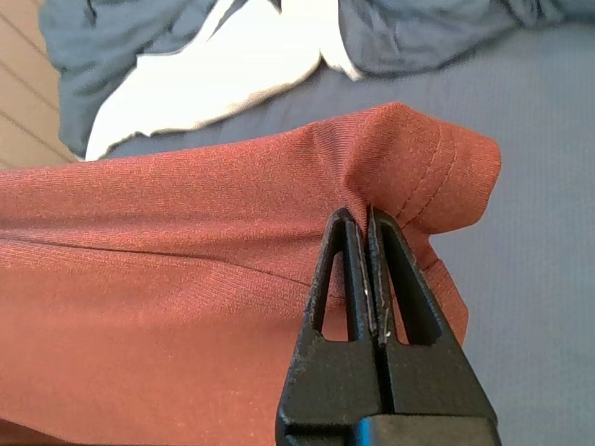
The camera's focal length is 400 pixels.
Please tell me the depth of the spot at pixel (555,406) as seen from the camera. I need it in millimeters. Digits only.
320
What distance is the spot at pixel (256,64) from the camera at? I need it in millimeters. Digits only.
584
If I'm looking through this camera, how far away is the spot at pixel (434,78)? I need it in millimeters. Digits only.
512
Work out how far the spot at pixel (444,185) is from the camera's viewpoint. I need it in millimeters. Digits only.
126
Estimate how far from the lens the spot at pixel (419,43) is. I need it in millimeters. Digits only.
511
